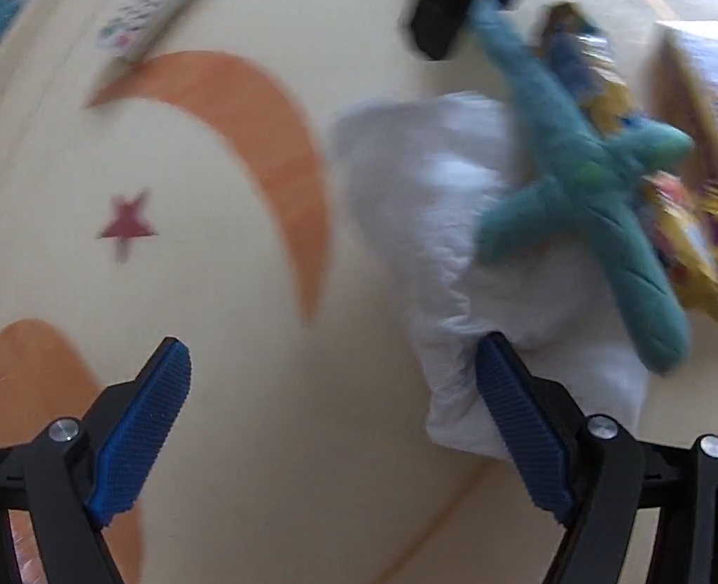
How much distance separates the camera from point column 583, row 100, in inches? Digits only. 4
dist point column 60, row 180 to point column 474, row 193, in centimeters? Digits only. 24
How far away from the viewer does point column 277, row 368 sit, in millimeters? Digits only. 161
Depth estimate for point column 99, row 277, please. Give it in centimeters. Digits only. 19
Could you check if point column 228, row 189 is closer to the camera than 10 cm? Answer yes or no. no
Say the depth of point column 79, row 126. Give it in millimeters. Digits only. 213
